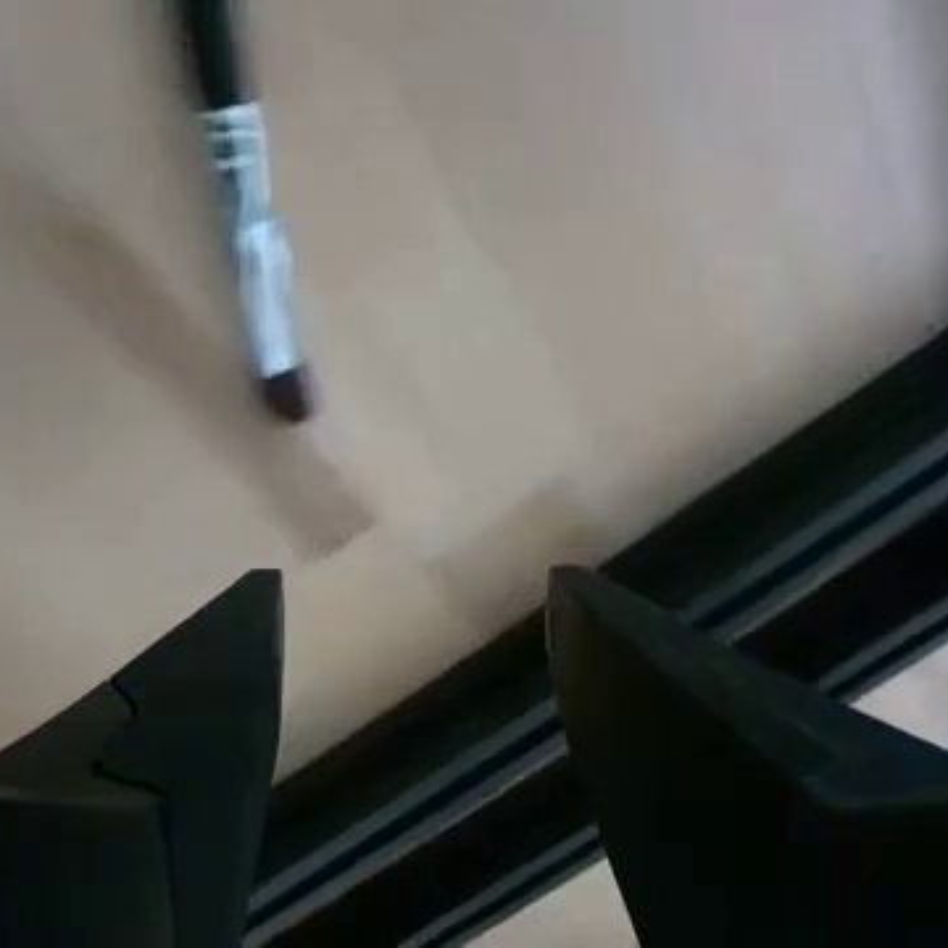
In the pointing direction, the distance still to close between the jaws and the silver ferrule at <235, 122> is 3.5 cm.
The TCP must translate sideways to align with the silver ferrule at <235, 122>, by 2.7 cm left.
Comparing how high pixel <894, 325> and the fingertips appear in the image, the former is higher.
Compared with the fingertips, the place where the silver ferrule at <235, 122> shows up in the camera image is higher.
